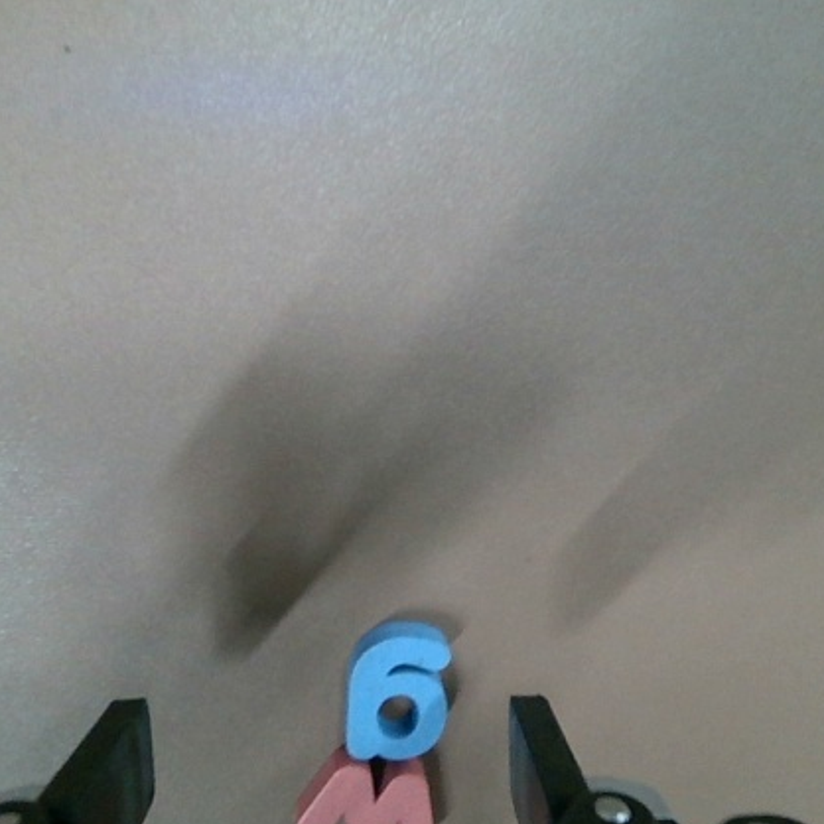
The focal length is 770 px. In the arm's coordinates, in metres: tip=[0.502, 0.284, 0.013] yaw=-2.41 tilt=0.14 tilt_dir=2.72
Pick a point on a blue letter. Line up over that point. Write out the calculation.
Blue letter: at (399, 690)
Spot straight below the gripper: (329, 671)
Gap right in the image: about 0.016 m
Gap up in the image: about -0.002 m
Image right, in the arm's axes = (cos(yaw), sin(yaw)) = (cos(-2.41), sin(-2.41)) = (-0.744, -0.668)
Image up, in the arm's axes = (-sin(yaw), cos(yaw)) = (0.668, -0.744)
Move = gap right * image right + gap up * image up = 0.016 * (-0.744, -0.668) + (-0.002) * (0.668, -0.744) = (-0.013, -0.009) m
Target = tip + move = (0.502, 0.284) + (-0.013, -0.009) = (0.489, 0.275) m
Distance to move = sqrt((-0.013)^2 + (-0.009)^2) = 0.016 m
Lined up before the move (within 0.02 m)? 0.016 < 0.02, so yes
